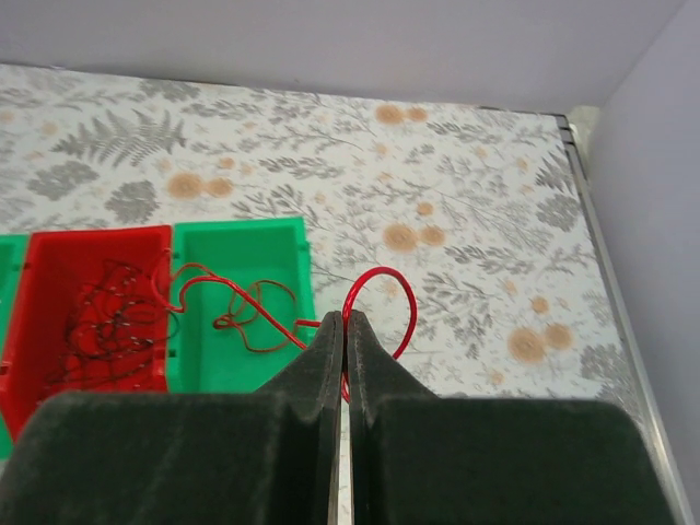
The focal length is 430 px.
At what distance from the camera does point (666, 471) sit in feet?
1.374

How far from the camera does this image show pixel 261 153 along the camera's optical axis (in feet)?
1.782

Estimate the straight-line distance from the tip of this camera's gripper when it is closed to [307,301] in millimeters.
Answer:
225

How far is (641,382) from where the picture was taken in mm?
464

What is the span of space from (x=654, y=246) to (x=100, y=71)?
2.446ft

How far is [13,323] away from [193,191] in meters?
0.231

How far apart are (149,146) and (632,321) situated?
63.3 centimetres

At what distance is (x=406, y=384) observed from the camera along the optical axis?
0.085 metres

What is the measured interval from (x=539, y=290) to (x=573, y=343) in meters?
0.068

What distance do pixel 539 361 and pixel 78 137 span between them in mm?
601

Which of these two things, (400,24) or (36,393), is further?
(400,24)

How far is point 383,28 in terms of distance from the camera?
1.747 ft

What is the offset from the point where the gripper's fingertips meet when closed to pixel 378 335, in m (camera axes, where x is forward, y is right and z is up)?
(0.297, 0.031, -0.051)

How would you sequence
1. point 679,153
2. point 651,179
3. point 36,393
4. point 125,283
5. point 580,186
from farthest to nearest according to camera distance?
point 580,186
point 651,179
point 679,153
point 125,283
point 36,393

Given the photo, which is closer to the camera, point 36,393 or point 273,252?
point 36,393

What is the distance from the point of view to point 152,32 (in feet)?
1.751

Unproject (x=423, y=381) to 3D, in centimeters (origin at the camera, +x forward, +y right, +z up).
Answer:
(42.8, 7.3, -11.3)

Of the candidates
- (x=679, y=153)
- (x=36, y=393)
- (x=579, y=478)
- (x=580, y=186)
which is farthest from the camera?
(x=580, y=186)

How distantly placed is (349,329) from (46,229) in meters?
0.478

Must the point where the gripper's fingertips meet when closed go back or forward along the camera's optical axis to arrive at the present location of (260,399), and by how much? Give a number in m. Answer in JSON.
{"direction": "back", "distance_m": 0.115}

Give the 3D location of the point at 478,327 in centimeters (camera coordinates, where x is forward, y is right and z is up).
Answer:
(46.2, 13.8, -6.5)

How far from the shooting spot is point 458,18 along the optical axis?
521mm

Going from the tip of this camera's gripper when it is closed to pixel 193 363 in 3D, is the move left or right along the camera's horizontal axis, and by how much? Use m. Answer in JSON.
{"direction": "left", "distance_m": 0.138}

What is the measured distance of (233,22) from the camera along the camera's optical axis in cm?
52.2

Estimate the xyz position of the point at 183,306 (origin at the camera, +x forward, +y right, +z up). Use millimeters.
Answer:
(365, -143, -34)

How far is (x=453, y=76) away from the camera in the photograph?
1.949 feet
